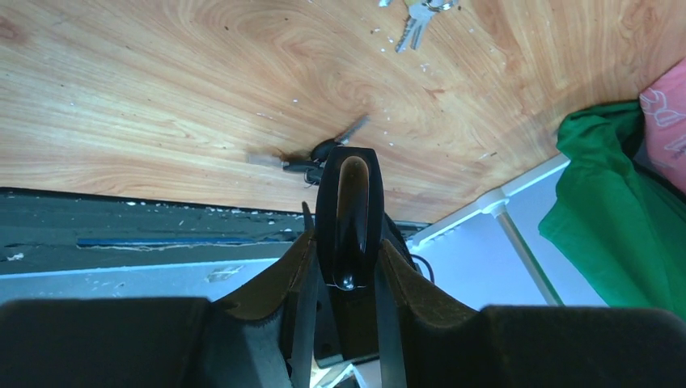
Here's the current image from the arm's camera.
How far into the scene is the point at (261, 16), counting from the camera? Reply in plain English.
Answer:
Around 174 millimeters.
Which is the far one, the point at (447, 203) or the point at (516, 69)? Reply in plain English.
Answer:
the point at (447, 203)
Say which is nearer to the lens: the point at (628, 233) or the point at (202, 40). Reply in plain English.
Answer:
The point at (202, 40) sits closer.
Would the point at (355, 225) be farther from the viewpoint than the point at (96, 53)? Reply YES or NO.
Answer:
NO.
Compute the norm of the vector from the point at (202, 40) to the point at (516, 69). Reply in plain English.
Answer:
They're about 262 millimeters apart.
